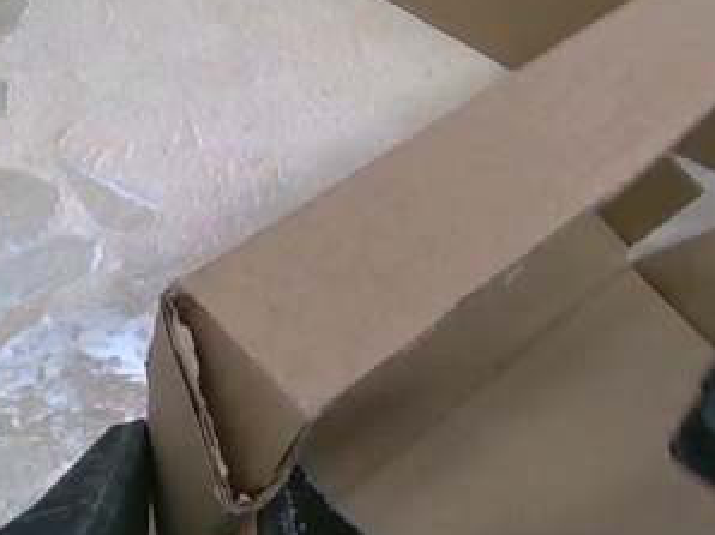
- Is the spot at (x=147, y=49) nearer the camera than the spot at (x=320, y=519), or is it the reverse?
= spot at (x=320, y=519)
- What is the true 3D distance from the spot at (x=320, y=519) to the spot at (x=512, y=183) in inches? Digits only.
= 1.9
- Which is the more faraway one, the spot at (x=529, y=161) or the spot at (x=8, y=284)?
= spot at (x=8, y=284)
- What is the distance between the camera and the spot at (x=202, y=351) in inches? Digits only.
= 4.2
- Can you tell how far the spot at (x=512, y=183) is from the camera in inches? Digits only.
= 4.7
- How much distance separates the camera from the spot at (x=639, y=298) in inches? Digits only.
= 8.9
